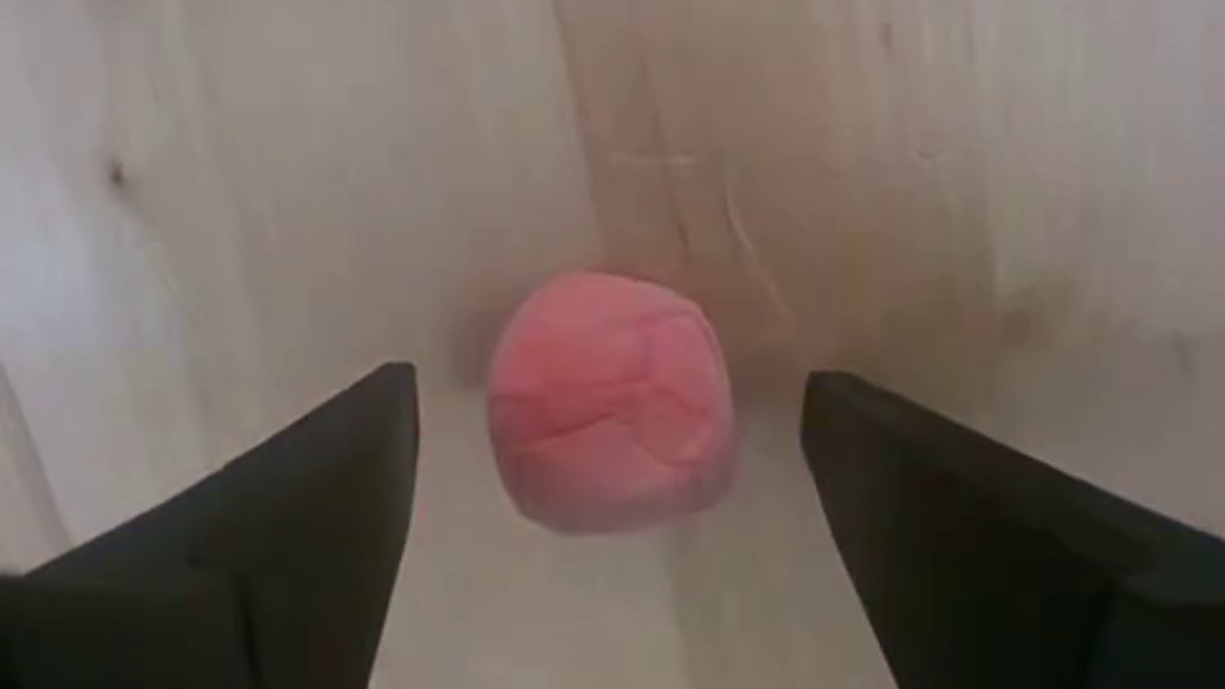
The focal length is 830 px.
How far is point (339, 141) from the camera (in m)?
0.10
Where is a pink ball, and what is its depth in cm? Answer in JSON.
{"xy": [606, 402], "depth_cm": 8.6}
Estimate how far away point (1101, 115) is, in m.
0.09
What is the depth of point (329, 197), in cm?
10.0
